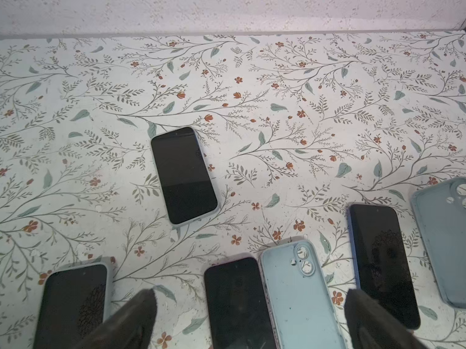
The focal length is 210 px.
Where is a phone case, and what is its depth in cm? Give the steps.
Pixel: (312, 343)
Edge pixels: (273, 317), (331, 303)
Apparent size = √((331 - 273)² + (317 - 303)²) = 60 px
Actual size ≈ 7.6 cm
Depth = focal length × actual size / apparent size = 210 × 7.6 / 60 = 26.6 cm
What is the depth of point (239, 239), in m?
0.29
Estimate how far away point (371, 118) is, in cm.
39.3
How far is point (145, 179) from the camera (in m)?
0.32
